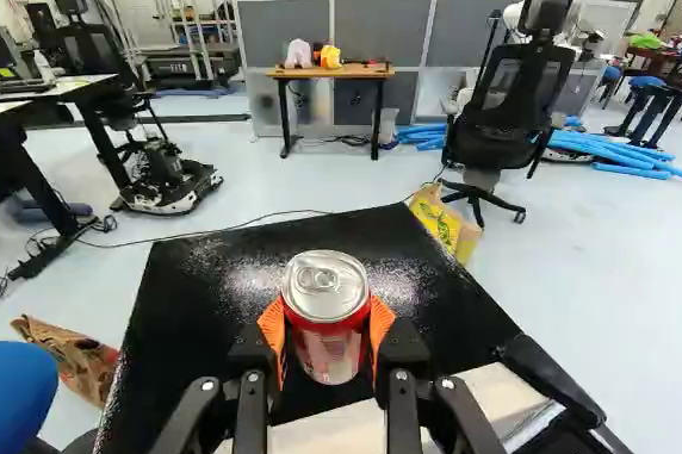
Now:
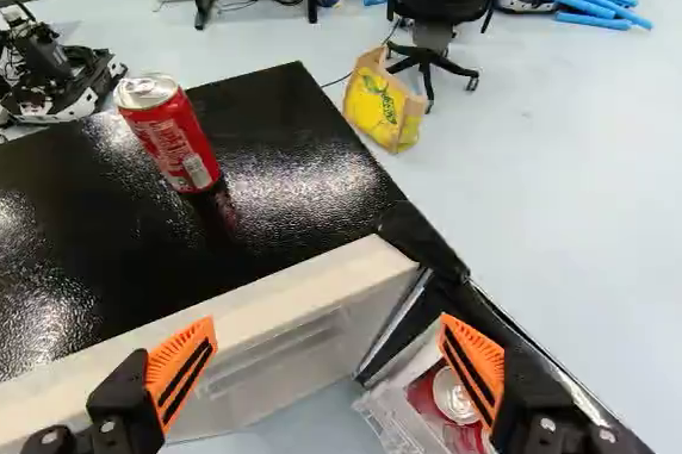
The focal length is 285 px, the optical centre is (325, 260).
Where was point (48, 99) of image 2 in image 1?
[158, 195]
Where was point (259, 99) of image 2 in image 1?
[374, 229]
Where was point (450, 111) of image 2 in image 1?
[499, 238]
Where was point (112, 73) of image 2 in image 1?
[212, 182]
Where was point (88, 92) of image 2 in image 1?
[191, 194]
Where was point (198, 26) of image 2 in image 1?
[282, 156]
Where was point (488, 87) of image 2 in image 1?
[535, 221]
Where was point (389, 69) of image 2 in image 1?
[442, 200]
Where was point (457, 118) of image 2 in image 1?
[507, 245]
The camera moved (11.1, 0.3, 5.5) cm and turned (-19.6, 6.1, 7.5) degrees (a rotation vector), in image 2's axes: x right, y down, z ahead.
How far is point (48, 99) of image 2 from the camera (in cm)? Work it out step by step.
Match in image 1: (158, 195)
Lens distortion: too large to triangulate
Depth by eye ~ 152.3 cm
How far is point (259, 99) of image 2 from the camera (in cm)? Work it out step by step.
Match in image 1: (374, 229)
Lens distortion: small
With the camera's turn undone = (374, 229) rotated by (19.6, -6.1, -7.5) degrees = (335, 119)
Disparity in x = 335 - 259 = 76 px
Pixels from centre = 335 - 325 = 10 px
Depth = (focal length * move right - pixels from centre * move ahead) / disparity = (285 * 11.1 - 10 * 5.5) / 76 = (3163.5 - 55) / 76 = 3108.5 / 76 = 40.9 cm
